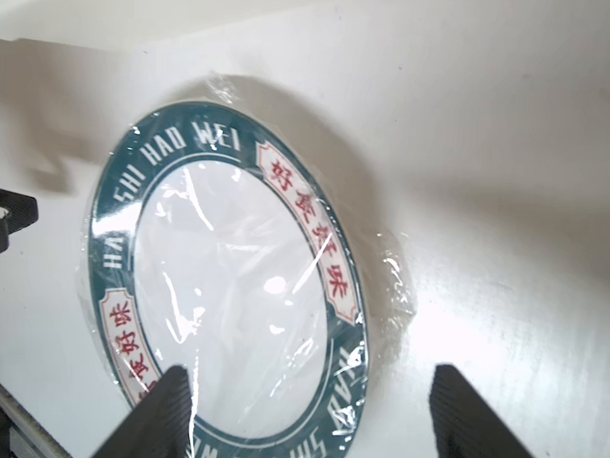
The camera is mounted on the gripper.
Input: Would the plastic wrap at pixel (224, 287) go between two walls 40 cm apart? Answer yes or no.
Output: yes
